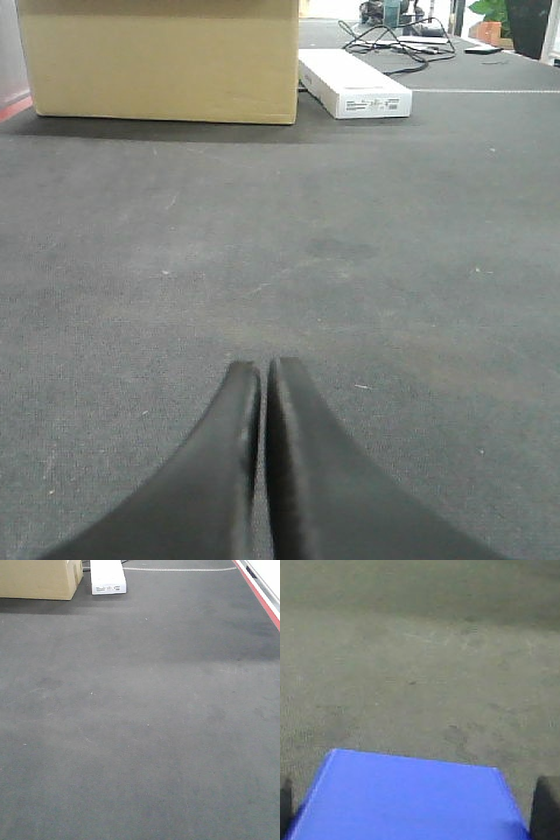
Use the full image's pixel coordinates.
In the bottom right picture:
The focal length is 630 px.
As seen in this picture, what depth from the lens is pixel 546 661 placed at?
0.628m

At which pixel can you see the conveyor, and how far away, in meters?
(328, 610), 0.686 meters

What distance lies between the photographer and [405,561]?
0.816m

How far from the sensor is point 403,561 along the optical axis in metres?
0.816

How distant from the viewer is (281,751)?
0.485 meters

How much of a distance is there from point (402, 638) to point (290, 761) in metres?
0.218

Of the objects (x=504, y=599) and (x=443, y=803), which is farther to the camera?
(x=504, y=599)

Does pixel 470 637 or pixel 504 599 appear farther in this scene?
pixel 504 599

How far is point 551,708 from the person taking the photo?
559 mm

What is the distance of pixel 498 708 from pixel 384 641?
0.487 feet

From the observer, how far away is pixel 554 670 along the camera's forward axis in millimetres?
615

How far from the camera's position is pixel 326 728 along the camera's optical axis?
1.684 ft

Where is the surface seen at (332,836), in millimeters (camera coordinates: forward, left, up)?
(103, 14, -22)

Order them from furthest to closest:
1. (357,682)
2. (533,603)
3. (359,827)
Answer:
1. (533,603)
2. (357,682)
3. (359,827)

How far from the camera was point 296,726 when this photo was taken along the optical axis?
513 mm

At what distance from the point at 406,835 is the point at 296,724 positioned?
421 mm

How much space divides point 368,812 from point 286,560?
2.367ft

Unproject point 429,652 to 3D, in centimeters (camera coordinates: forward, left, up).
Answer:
(62.7, -1.0, 4.8)
